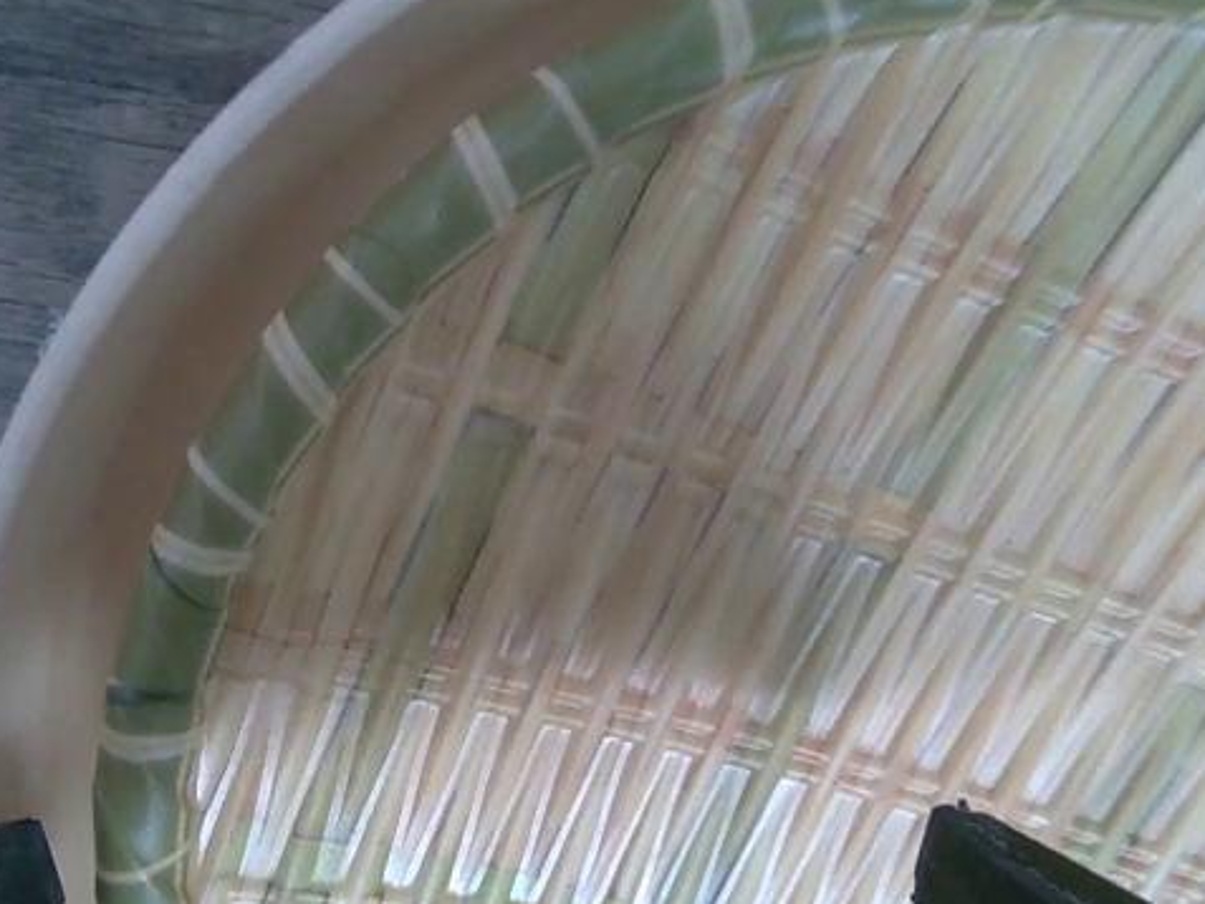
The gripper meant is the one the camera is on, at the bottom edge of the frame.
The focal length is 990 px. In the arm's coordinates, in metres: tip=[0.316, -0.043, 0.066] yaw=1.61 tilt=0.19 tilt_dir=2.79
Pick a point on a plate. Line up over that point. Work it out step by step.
Plate: at (723, 536)
Going straight down, the gripper lands at: (478, 815)
Offset right in the picture: about 0.025 m
Offset up in the picture: about 0.030 m
Picture right, in the arm's axes = (cos(yaw), sin(yaw)) = (cos(1.61), sin(1.61)) = (-0.039, 0.999)
Picture up, in the arm's axes = (-sin(yaw), cos(yaw)) = (-0.999, -0.039)
Move = offset right * picture right + offset up * picture up = 0.025 * (-0.039, 0.999) + 0.030 * (-0.999, -0.039) = (-0.031, 0.024) m
Target = tip + move = (0.316, -0.043) + (-0.031, 0.024) = (0.285, -0.019) m
Length of the move = sqrt((-0.031)^2 + 0.024^2) = 0.039 m
Already lined up (within 0.02 m)? 0.039 >= 0.02, so no
